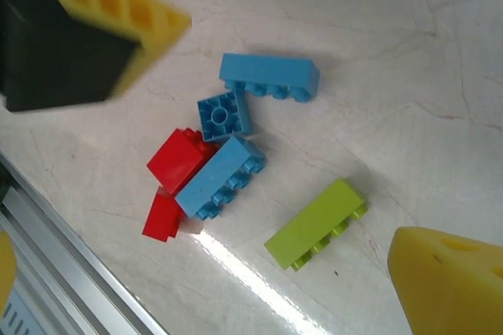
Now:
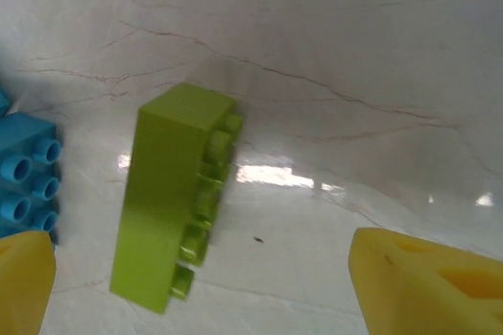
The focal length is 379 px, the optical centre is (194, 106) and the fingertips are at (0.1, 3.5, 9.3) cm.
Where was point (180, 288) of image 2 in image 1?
[298, 264]
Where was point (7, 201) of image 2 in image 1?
[235, 177]
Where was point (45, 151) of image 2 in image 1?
[259, 167]
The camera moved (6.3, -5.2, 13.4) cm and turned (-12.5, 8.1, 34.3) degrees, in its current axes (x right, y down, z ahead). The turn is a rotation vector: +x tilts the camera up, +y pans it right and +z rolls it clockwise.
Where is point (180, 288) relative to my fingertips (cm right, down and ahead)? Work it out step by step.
In image 1: (298, 264)
Lens distortion: small
With the camera's turn undone = (298, 264) rotated by (12.5, -8.1, -34.3) degrees = (283, 112)
Parallax in y = 112 - 288 = -176 px
Pixels from centre = 112 - 106 = 6 px
Depth = (focal length · move down - pixels from centre · move ahead) / parallax = (379 · (-5.2) - 6 · 13.4) / (-176) = (-1970.8 - 80.4) / (-176) = -2051.2 / (-176) = 11.7 cm
Right of the camera = (x - centre x) · depth / focal length = (180 - 194) · 11.7 / 379 = -0.4 cm
Down from the camera = (y - centre y) · depth / focal length = (288 - 106) · 11.7 / 379 = 5.6 cm
From the fingertips = (right, down, depth) - fingertips = (-0.4, 5.6, 11.7) - (0.1, 3.5, 9.3) = (-0.5, 2.1, 2.4) cm
Between the fingers? no
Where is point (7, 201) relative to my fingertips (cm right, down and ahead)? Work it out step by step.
In image 1: (235, 177)
Lens distortion: small
With the camera's turn undone = (235, 177) rotated by (12.5, -8.1, -34.3) degrees = (192, 79)
Parallax in x = 192 - 7 = 185 px
Pixels from centre = 192 - 194 = -2 px
Depth = (focal length · move right - pixels from centre · move ahead) / parallax = (379 · 6.3 - (-2) · 13.4) / 185 = (2387.7 - (-26.8)) / 185 = 2414.5 / 185 = 13.1 cm
Right of the camera = (x - centre x) · depth / focal length = (7 - 194) · 13.1 / 379 = -6.5 cm
Down from the camera = (y - centre y) · depth / focal length = (201 - 106) · 13.1 / 379 = 3.3 cm
From the fingertips = (right, down, depth) - fingertips = (-6.5, 3.3, 13.1) - (0.1, 3.5, 9.3) = (-6.6, -0.2, 3.8) cm
Between the fingers? no
